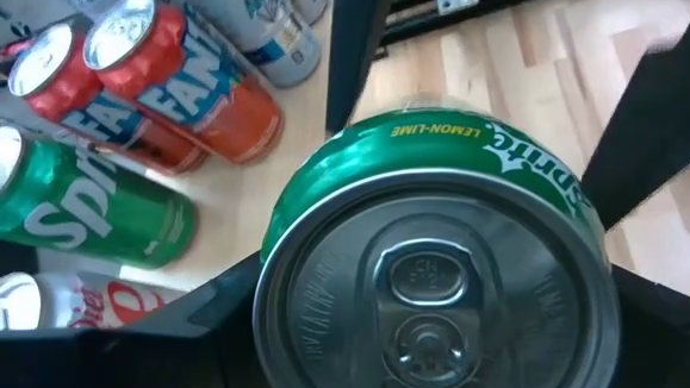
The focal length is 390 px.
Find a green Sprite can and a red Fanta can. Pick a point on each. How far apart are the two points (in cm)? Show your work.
Green Sprite can: pixel (84, 207), depth ~ 22.7 cm
Red Fanta can: pixel (162, 62), depth ~ 21.9 cm
Gap across the image ~ 9.8 cm
Depth gap = 22.7 - 21.9 = 0.8 cm
Distance = sqrt(gap across the image**2 + depth gap**2) = sqrt(9.8**2 + 0.8**2) = 9.8 cm
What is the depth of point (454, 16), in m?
0.476
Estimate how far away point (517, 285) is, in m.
0.064
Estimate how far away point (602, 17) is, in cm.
41.1
